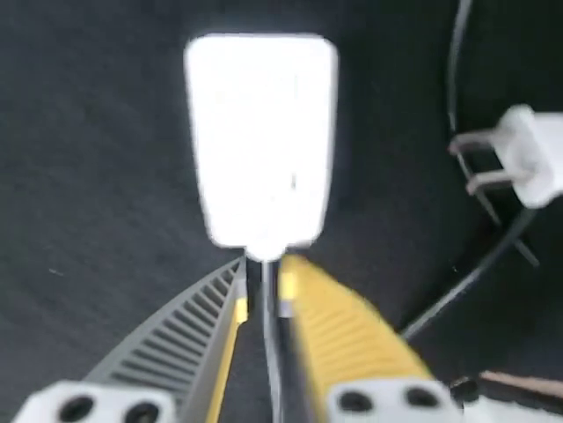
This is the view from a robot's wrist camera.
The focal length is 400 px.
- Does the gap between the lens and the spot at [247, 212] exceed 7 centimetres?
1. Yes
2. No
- 1
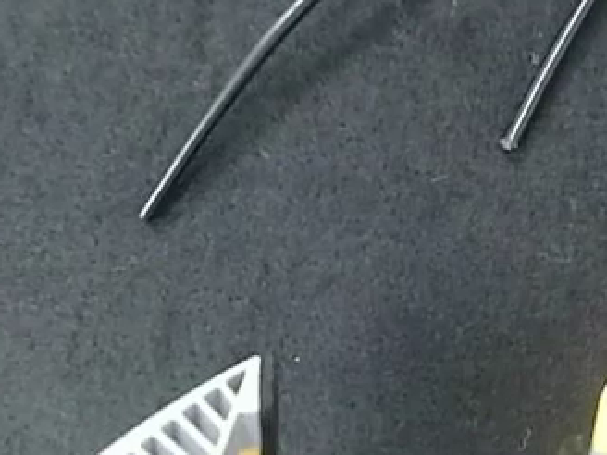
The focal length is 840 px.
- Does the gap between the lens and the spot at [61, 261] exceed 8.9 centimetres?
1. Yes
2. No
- 1
